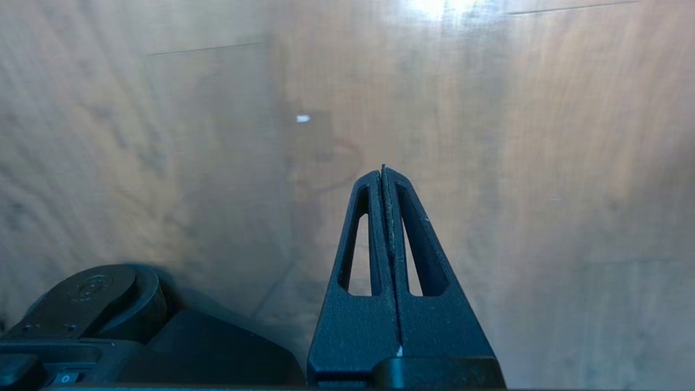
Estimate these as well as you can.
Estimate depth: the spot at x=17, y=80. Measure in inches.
15.4
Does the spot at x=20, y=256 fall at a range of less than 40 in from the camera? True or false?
True
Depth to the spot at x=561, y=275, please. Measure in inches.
19.1
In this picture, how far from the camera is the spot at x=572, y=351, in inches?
21.3
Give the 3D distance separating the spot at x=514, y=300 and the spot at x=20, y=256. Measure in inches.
27.1
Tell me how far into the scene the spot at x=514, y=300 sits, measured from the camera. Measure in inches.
19.9
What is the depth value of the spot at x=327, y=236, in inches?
18.4
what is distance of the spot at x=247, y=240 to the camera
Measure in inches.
18.6
